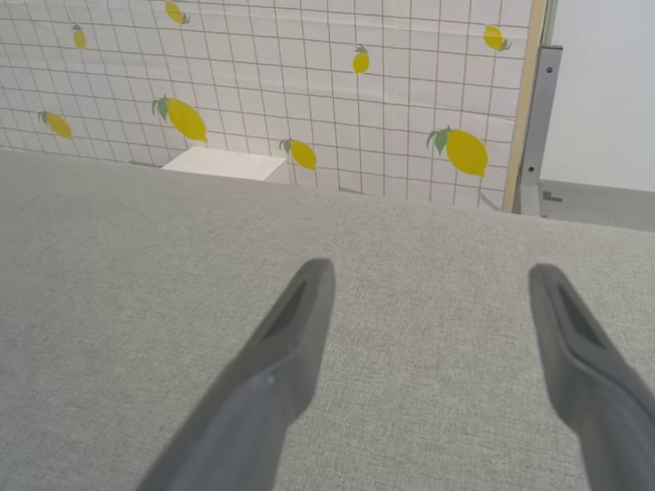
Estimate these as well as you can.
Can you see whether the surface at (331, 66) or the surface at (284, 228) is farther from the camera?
the surface at (331, 66)
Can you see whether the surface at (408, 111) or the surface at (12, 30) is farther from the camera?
the surface at (12, 30)
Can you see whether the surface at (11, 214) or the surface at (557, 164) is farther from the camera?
the surface at (557, 164)
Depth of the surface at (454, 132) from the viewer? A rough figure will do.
about 898 mm
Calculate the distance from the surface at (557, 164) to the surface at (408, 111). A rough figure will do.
about 391 mm
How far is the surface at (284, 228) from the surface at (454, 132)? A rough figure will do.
about 582 mm
